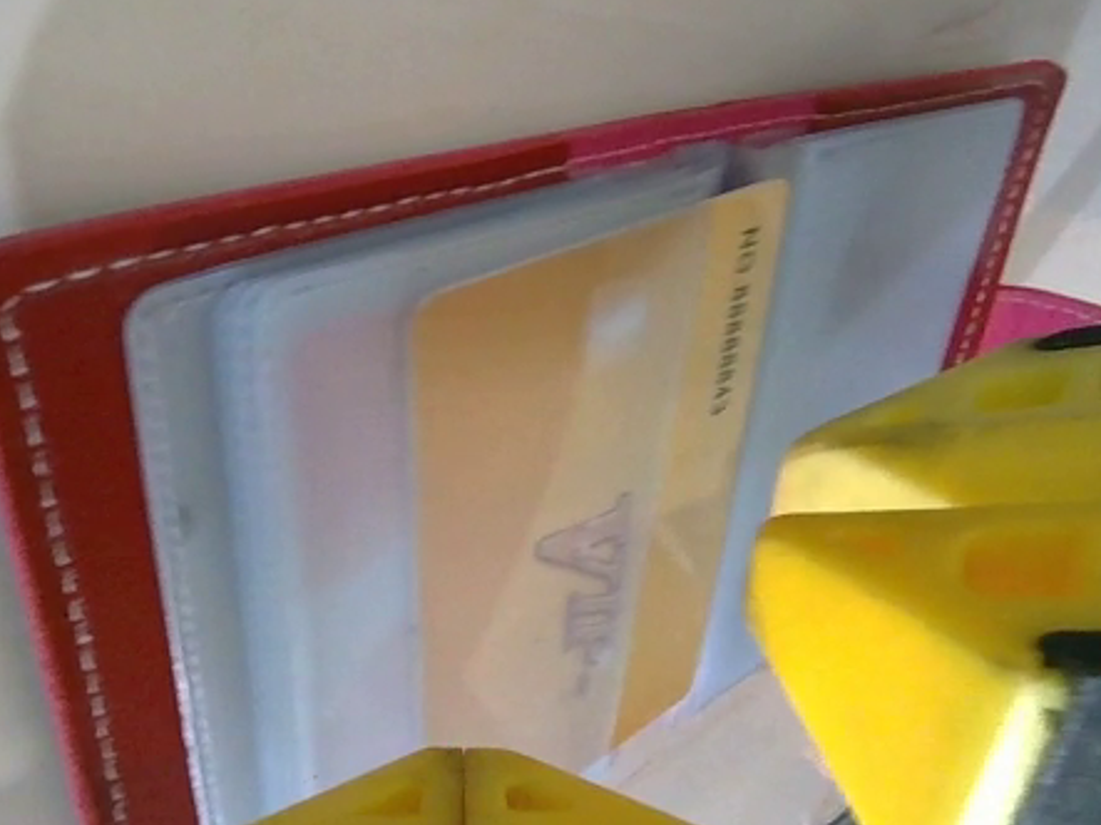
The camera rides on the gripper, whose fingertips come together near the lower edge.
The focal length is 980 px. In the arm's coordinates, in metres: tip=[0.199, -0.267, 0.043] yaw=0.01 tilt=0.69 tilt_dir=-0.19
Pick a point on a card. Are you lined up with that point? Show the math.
Card: at (560, 488)
Going straight down, the gripper lands at: (361, 692)
Offset right in the image ~ 0.028 m
Offset up in the image ~ 0.015 m
Image right, in the arm's axes = (cos(yaw), sin(yaw)) = (cos(0.01), sin(0.01)) = (1.000, 0.010)
Image up, in the arm's axes = (-sin(yaw), cos(yaw)) = (-0.010, 1.000)
Move = offset right * image right + offset up * image up = 0.028 * (1.000, 0.010) + 0.015 * (-0.010, 1.000) = (0.028, 0.015) m
Target = tip + move = (0.199, -0.267) + (0.028, 0.015) = (0.227, -0.252) m
Distance to move = sqrt(0.028**2 + 0.015**2) = 0.032 m
Lined up (within 0.02 m)? 0.032 >= 0.02, so no
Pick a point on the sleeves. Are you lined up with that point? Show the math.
Sleeves: at (274, 513)
Going straight down, the gripper lands at: (361, 692)
Offset right in the image ~ -0.007 m
Offset up in the image ~ 0.027 m
Image right, in the arm's axes = (cos(yaw), sin(yaw)) = (cos(0.01), sin(0.01)) = (1.000, 0.010)
Image up, in the arm's axes = (-sin(yaw), cos(yaw)) = (-0.010, 1.000)
Move = offset right * image right + offset up * image up = -0.007 * (1.000, 0.010) + 0.027 * (-0.010, 1.000) = (-0.007, 0.027) m
Target = tip + move = (0.199, -0.267) + (-0.007, 0.027) = (0.192, -0.240) m
Distance to move = sqrt((-0.007)**2 + 0.027**2) = 0.028 m
Lined up (within 0.02 m)? 0.028 >= 0.02, so no
